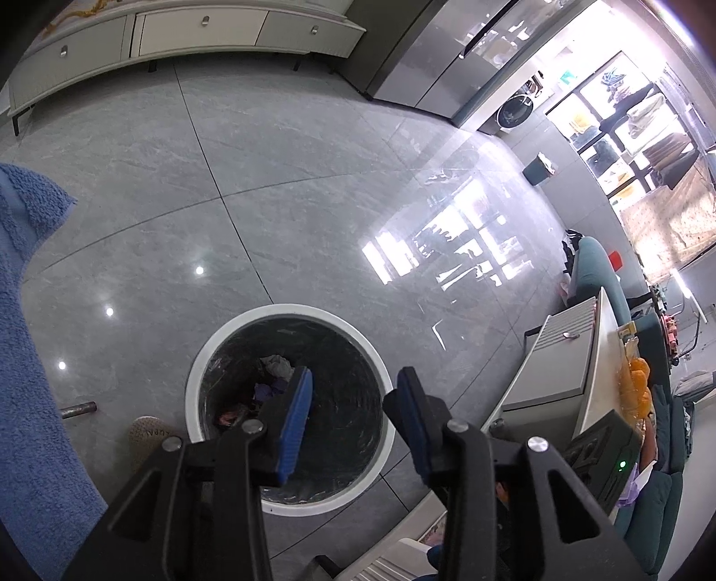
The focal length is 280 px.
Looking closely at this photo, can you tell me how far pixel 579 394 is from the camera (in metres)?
0.431

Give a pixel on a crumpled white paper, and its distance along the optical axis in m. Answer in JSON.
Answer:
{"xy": [278, 365], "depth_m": 0.446}

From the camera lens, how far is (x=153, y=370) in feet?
1.353

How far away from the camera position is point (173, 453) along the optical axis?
59mm

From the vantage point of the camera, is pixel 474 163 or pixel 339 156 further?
pixel 474 163

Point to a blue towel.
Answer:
(9, 328)

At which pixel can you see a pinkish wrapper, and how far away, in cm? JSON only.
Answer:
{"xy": [231, 415], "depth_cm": 34.3}

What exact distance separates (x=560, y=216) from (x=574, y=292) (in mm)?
2385

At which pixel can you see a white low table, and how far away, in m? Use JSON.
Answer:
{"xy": [561, 381], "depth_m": 0.518}

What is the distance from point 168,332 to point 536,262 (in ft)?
6.237

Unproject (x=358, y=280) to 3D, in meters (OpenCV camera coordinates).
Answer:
(0.002, -0.027, 0.750)

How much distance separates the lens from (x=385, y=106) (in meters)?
1.396

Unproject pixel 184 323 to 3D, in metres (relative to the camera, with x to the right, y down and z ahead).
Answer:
(-0.355, 0.064, 0.483)

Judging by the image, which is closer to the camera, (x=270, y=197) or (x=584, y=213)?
(x=270, y=197)

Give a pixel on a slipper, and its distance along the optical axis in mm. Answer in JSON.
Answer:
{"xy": [150, 437], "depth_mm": 315}

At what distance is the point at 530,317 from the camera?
1192 mm

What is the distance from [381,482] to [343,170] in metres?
0.965

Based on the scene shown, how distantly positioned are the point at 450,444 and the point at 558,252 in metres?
2.619

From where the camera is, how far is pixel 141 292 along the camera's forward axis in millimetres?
454

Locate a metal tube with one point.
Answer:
(78,409)

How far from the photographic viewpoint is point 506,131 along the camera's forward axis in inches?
103.65

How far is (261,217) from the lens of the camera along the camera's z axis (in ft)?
2.231

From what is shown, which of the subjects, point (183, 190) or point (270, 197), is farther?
point (270, 197)
